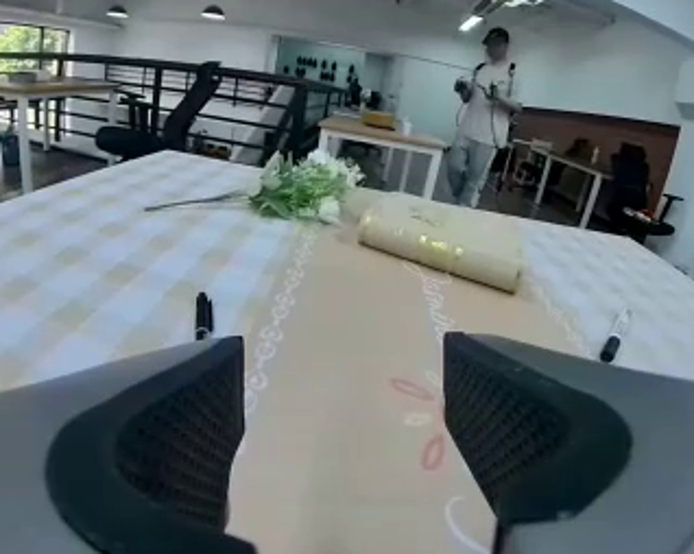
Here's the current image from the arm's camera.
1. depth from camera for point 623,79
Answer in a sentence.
Point 623,79 has a depth from the camera of 2.9 m.
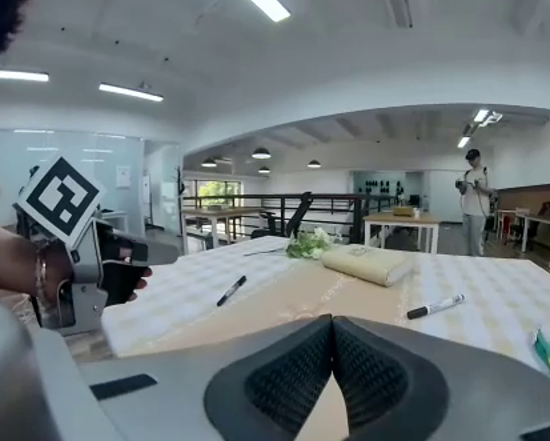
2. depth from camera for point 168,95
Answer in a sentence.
Point 168,95 has a depth from the camera of 4.7 m.
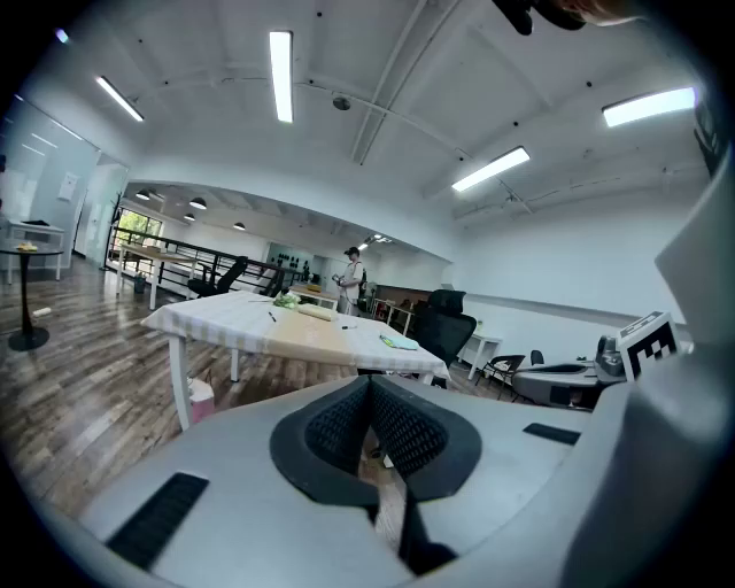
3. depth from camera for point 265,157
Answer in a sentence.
Point 265,157 has a depth from the camera of 2.7 m.
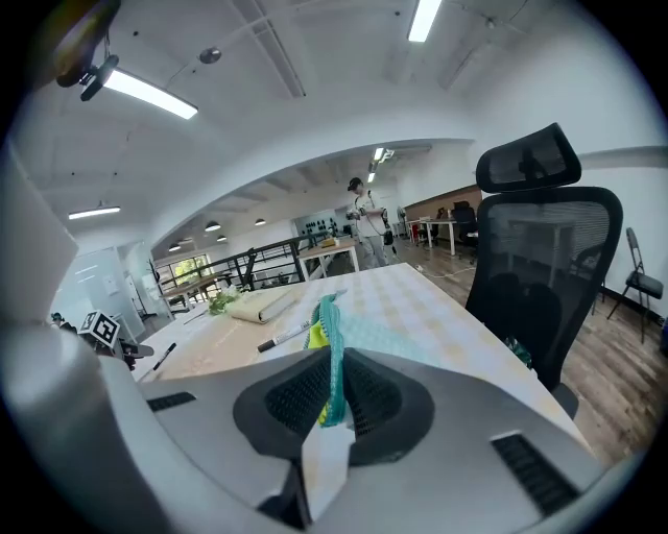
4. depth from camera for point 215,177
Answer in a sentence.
Point 215,177 has a depth from the camera of 2.4 m.
